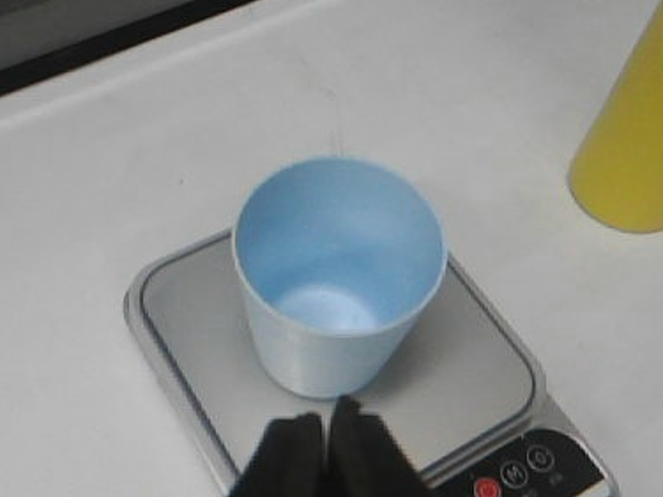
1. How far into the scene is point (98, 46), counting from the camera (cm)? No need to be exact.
Looks like 50 cm.
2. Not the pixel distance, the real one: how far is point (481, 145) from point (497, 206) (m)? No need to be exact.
Roughly 0.04 m.
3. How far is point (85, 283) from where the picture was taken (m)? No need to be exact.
Estimated at 0.42 m.
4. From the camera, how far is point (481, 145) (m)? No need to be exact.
Roughly 0.48 m from the viewpoint.
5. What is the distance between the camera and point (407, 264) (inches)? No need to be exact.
I'd estimate 13 in.
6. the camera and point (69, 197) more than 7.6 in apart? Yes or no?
Yes
